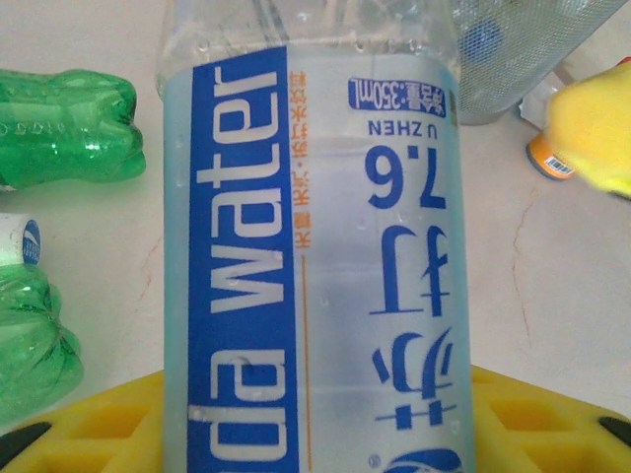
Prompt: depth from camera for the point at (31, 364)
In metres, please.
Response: Seen from the camera, the point at (31, 364) lies at a depth of 0.136 m.

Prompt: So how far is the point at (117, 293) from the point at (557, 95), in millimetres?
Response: Taking depth into account, the point at (117, 293) and the point at (557, 95) are 215 mm apart.

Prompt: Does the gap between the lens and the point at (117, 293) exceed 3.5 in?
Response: yes

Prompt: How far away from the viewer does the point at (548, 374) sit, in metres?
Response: Seen from the camera, the point at (548, 374) lies at a depth of 0.273 m.

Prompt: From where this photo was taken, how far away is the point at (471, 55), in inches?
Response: The camera sees the point at (471, 55) at a depth of 12.6 in.

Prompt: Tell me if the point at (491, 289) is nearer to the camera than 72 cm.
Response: yes

